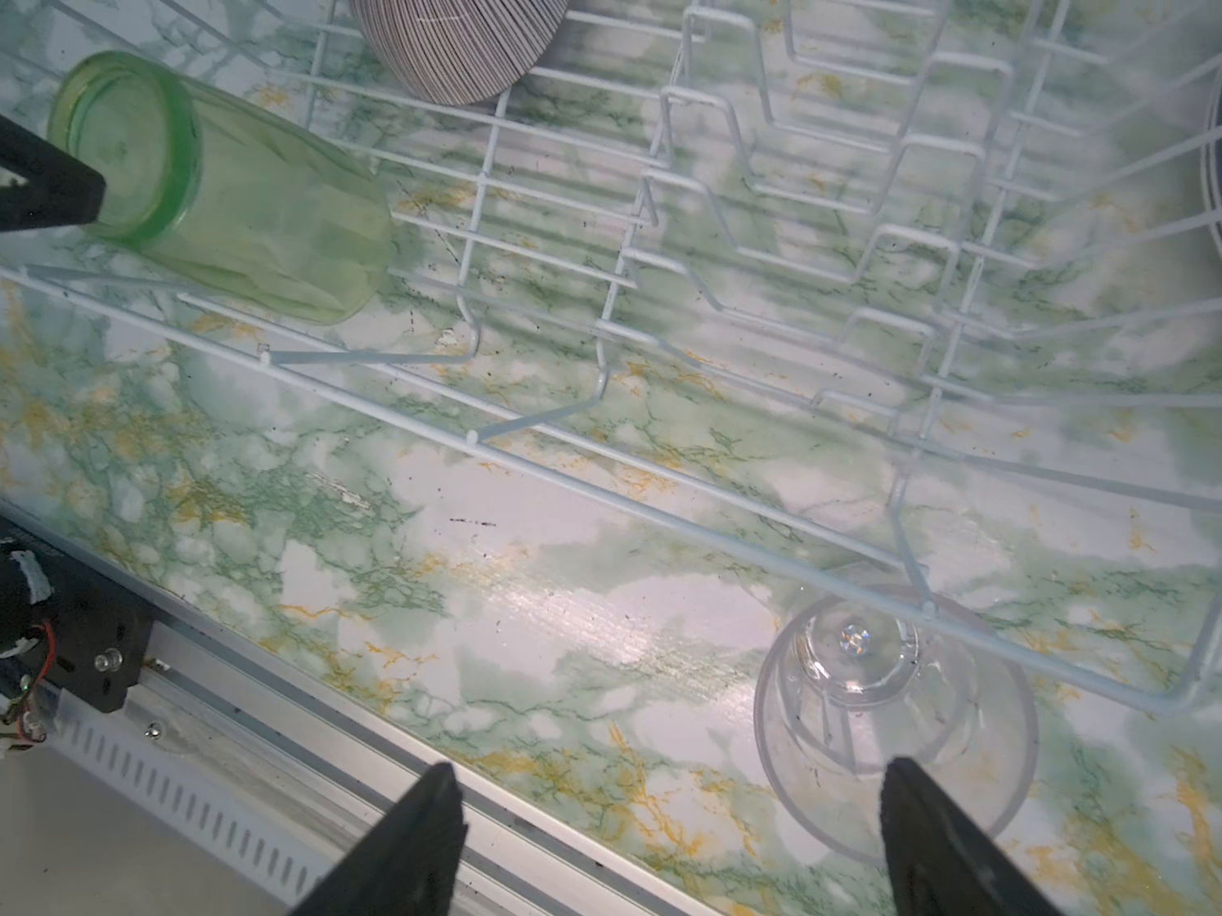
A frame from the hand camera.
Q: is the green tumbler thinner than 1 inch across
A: No.
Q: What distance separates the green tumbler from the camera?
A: 8.1 inches.
